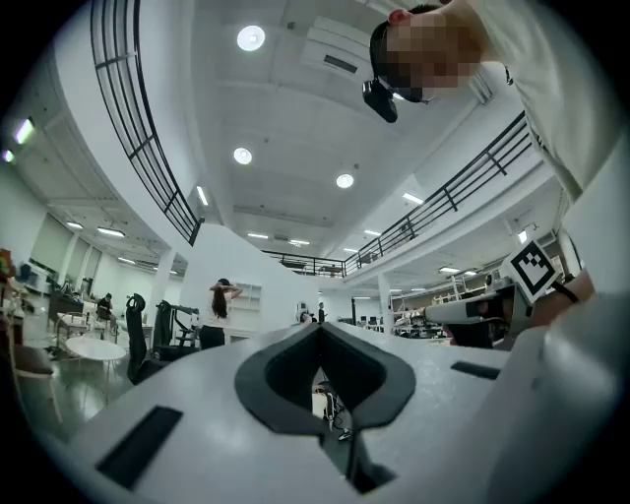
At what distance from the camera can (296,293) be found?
14.262 feet

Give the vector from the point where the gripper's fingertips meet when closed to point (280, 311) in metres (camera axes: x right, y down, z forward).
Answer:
(-0.996, 1.664, 3.814)

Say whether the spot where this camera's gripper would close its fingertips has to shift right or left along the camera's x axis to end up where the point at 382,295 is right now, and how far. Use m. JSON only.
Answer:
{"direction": "right", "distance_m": 2.052}

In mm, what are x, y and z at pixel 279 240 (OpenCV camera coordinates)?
(-2347, -622, 9427)

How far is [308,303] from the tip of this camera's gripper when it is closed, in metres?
4.568

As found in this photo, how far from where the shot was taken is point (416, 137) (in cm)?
333.7

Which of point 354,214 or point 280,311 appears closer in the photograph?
point 280,311

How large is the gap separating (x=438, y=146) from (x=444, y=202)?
1.601 metres

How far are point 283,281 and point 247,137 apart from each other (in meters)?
4.758

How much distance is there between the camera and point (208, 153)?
137.61 inches

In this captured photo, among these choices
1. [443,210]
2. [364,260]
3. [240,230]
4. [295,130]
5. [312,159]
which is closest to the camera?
[443,210]

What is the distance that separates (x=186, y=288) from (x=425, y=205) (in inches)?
283.79

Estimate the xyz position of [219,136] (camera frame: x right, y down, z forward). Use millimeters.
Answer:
(-3135, -3718, 3624)

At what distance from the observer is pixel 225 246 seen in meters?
4.146

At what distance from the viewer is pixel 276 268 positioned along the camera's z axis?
14.447 ft

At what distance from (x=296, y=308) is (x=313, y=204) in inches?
185.70

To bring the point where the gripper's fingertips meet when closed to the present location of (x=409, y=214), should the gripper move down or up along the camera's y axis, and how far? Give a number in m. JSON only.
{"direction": "up", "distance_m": 1.098}

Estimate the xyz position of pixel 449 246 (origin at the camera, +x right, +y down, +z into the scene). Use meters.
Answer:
(2.968, -0.082, 2.642)

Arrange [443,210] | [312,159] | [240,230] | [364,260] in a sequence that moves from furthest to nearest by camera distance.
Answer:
[240,230] > [364,260] > [312,159] > [443,210]

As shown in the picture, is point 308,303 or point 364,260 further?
point 364,260

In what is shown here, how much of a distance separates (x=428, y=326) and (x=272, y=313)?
12.986ft

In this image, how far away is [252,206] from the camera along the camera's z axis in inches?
273.46

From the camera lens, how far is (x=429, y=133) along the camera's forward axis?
3.012 meters

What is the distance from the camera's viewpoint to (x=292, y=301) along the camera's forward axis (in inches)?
165.37

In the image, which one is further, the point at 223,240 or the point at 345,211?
the point at 345,211

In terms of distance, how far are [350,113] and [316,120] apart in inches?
39.78

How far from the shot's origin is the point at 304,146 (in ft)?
14.051
